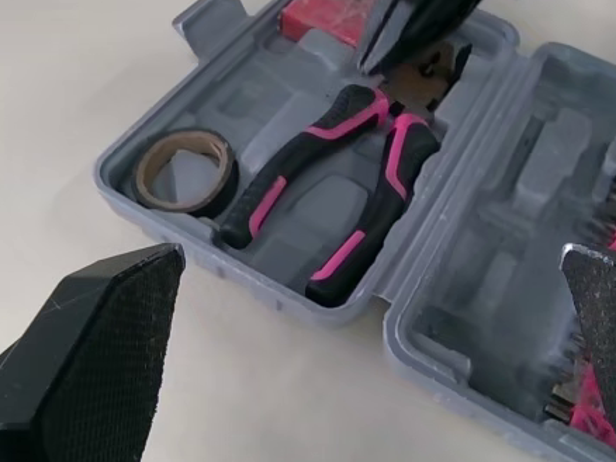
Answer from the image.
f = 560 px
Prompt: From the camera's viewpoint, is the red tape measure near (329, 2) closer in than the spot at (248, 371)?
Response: Nope

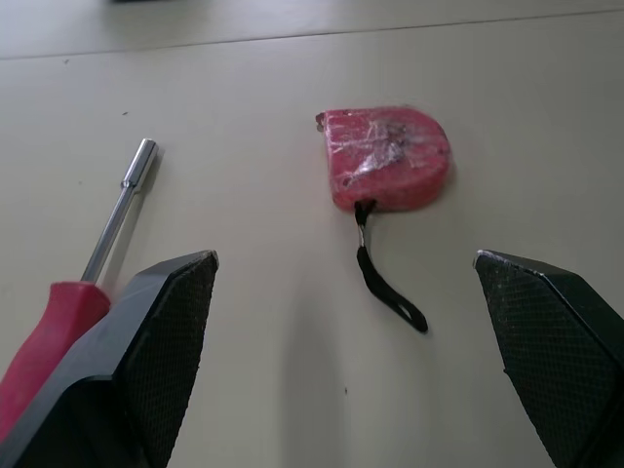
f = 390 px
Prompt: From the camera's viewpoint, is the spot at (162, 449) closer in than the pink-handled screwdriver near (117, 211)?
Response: Yep

